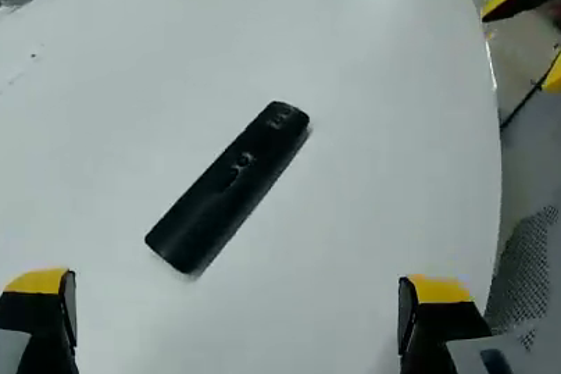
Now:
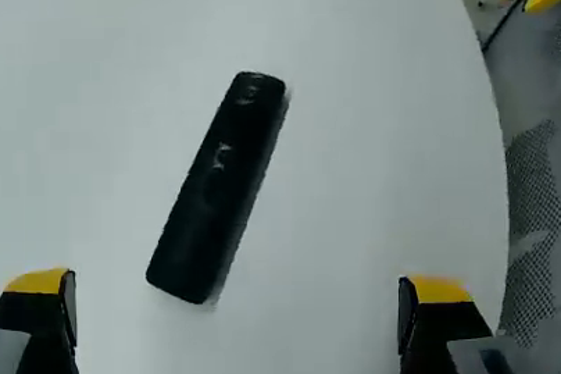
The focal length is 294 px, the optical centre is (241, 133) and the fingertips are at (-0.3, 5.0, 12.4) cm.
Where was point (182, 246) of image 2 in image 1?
[185, 223]
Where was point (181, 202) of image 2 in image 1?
[194, 189]
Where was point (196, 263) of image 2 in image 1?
[193, 239]
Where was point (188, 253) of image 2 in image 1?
[188, 230]
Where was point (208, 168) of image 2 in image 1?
[227, 168]
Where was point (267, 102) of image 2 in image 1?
[291, 128]
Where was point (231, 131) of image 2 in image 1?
[254, 144]
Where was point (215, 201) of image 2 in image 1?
[225, 195]
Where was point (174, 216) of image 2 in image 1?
[184, 199]
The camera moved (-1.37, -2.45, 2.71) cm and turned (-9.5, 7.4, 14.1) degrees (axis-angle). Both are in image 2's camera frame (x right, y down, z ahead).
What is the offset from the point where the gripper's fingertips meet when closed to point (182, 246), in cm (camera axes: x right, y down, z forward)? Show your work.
Same point in image 1: (185, 223)
Lens distortion: small
Corrected for the turn = (185, 223) rotated by (9.5, -7.4, -14.1) degrees = (166, 189)
Parallax in y = 189 - 246 = -57 px
Pixels from centre = 189 - 133 = 56 px
Depth = (focal length × move down - pixels from centre × move ahead) / parallax = (294 × (-2.45) - 56 × 2.71) / (-57) = (-720.3 - 151.76) / (-57) = -872.06 / (-57) = 15.3 cm
Right of the camera ≈ -3.3 cm
Down from the camera ≈ 6.3 cm
Offset = (right, down, depth) - fingertips = (-3.3, 6.3, 15.3) - (-0.3, 5.0, 12.4) = (-3.0, 1.3, 2.9) cm
Would the fingertips close on that exact spot? no
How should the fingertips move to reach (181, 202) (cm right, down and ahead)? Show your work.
Same point in image 1: (194, 189)
Lens distortion: small
Corrected for the turn = (194, 189) rotated by (9.5, -7.4, -14.1) degrees = (165, 155)
Parallax in y = 155 - 202 = -47 px
Pixels from centre = 155 - 133 = 22 px
Depth = (focal length × move down - pixels from centre × move ahead) / parallax = (294 × (-2.45) - 22 × 2.71) / (-47) = (-720.3 - 59.62) / (-47) = -779.92 / (-47) = 16.6 cm
Right of the camera ≈ -3.5 cm
Down from the camera ≈ 4.0 cm
Offset = (right, down, depth) - fingertips = (-3.5, 4.0, 16.6) - (-0.3, 5.0, 12.4) = (-3.2, -1.0, 4.2) cm
Would the fingertips close on that exact spot? no
